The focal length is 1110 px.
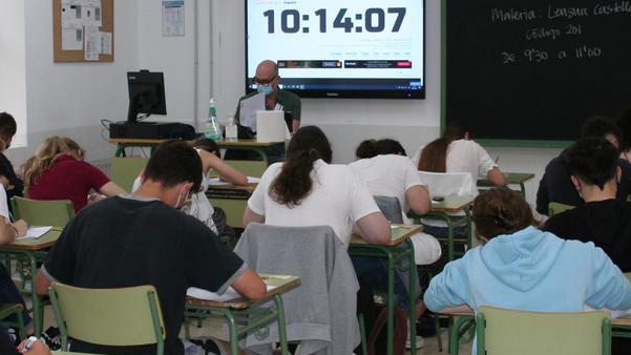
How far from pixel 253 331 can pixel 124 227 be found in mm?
721

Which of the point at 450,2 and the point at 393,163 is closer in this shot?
the point at 393,163

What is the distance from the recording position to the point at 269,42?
9335 millimetres

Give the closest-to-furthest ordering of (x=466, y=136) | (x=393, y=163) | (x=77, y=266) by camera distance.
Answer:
(x=77, y=266)
(x=393, y=163)
(x=466, y=136)

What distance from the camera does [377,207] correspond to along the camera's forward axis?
4847 mm

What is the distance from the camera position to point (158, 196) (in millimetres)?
3749

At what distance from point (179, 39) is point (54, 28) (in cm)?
134

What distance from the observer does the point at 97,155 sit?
9.32 meters

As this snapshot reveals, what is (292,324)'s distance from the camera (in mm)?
4298

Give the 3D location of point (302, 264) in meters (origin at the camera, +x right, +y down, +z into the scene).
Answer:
(-0.05, 0.33, 4.28)

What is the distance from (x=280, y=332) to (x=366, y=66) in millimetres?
5333

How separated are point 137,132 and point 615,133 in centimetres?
378

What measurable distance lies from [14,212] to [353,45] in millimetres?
4023

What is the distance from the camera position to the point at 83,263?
3.59m

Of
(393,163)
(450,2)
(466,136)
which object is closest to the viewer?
(393,163)

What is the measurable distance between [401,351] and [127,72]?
4949 millimetres

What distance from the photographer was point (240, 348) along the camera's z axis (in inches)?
163

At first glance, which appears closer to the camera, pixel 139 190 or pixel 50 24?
pixel 139 190

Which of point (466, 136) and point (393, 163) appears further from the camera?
point (466, 136)

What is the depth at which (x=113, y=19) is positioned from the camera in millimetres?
9463

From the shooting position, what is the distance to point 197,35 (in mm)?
9662

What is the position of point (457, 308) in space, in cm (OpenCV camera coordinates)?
(44, 41, 349)

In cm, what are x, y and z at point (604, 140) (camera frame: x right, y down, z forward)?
(105, -14, 407)
